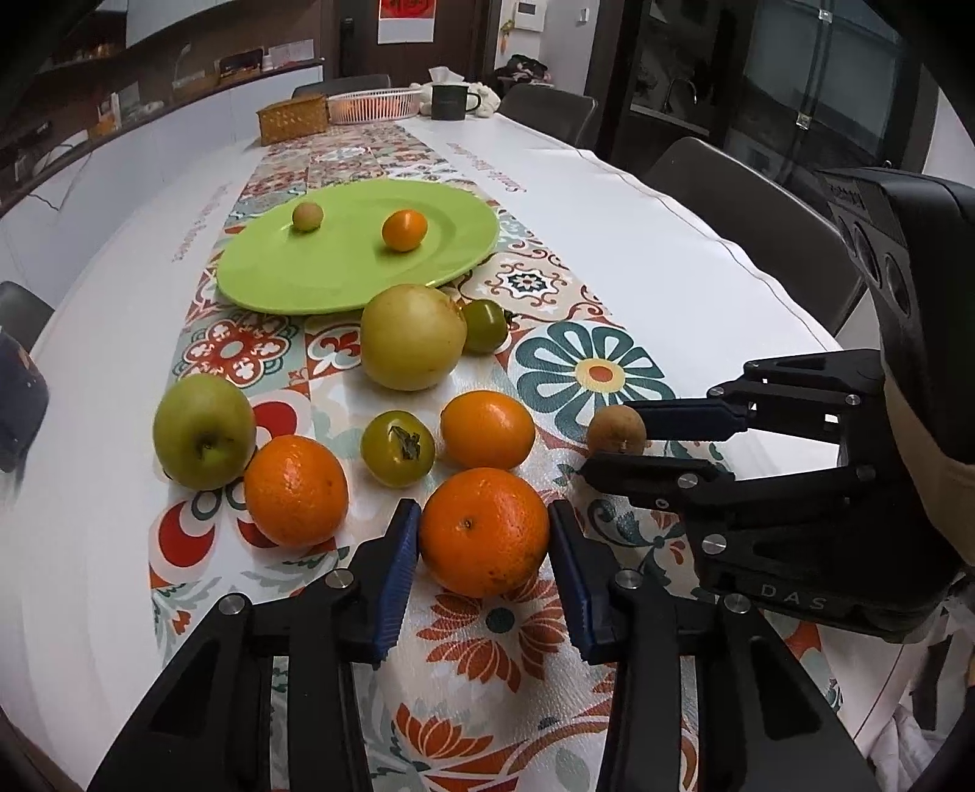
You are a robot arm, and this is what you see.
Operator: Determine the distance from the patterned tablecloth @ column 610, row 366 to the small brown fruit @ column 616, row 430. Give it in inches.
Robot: 2.9
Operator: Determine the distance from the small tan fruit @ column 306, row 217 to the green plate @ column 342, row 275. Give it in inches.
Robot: 3.5
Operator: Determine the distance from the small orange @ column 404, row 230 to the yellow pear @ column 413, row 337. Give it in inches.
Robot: 5.0
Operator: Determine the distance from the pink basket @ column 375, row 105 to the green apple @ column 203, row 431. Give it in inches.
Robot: 36.0
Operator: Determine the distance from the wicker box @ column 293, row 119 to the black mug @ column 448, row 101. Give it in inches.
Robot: 14.1
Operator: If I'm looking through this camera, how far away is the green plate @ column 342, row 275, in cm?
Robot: 22.8
